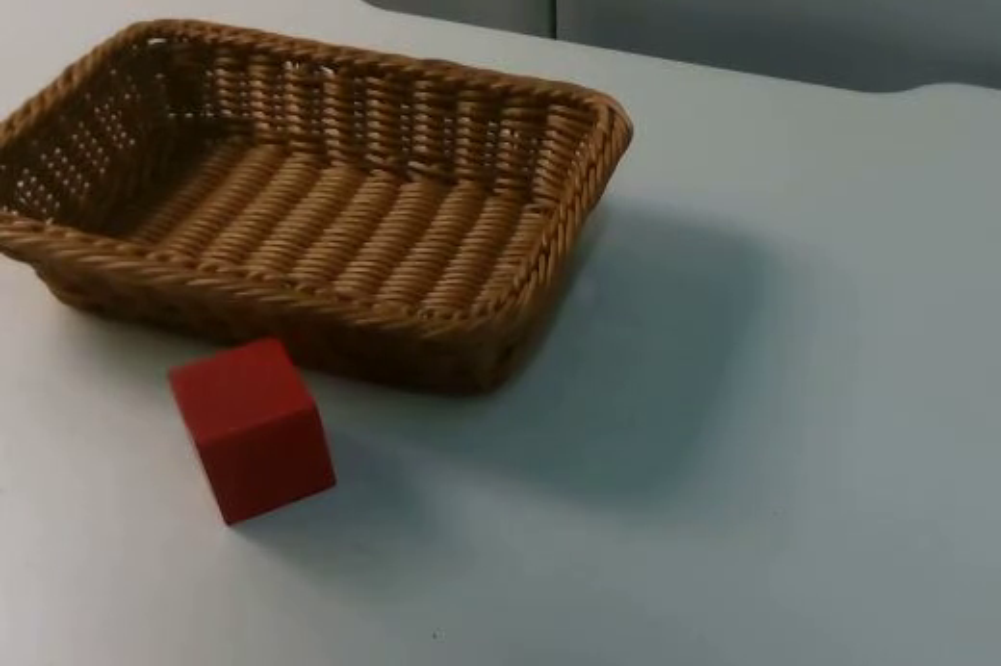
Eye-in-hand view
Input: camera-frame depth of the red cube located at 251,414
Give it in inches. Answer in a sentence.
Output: The red cube located at 251,414 sits 18.4 inches from the camera.
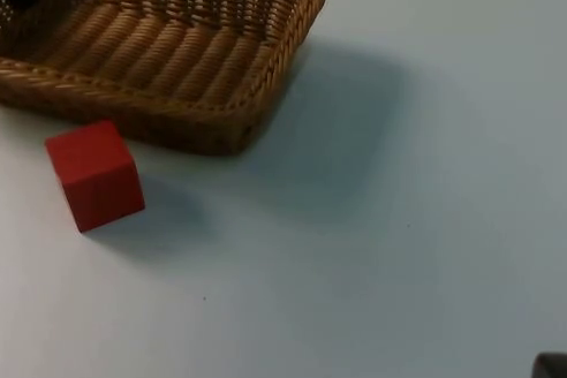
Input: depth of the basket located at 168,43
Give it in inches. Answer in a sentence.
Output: The basket located at 168,43 sits 25.2 inches from the camera.
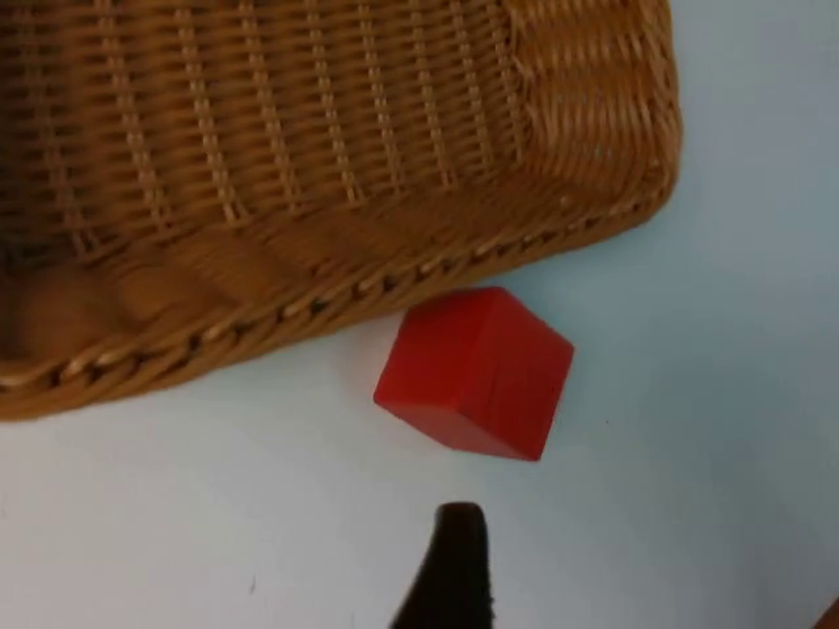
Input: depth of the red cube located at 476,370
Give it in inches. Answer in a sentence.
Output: The red cube located at 476,370 sits 11.4 inches from the camera.
